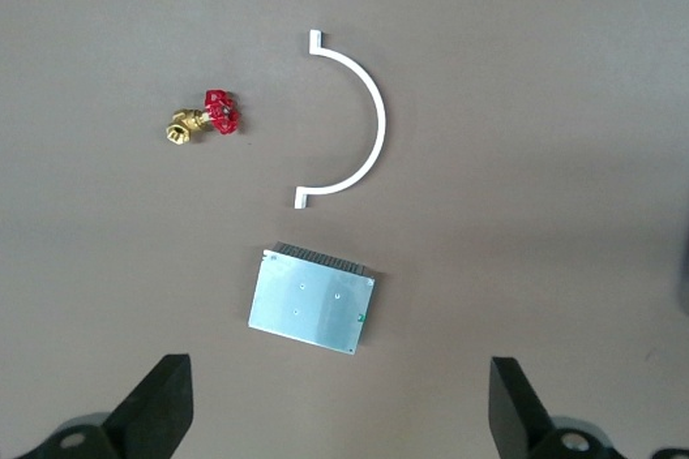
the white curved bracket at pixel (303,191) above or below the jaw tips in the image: above
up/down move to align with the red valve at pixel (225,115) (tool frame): up by 0.112 m
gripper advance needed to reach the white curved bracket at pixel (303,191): 0.411 m
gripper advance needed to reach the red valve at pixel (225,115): 0.392 m
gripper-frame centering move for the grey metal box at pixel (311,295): left by 0.060 m, then down by 0.091 m
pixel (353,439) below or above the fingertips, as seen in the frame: below
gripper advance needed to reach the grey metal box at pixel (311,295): 0.407 m
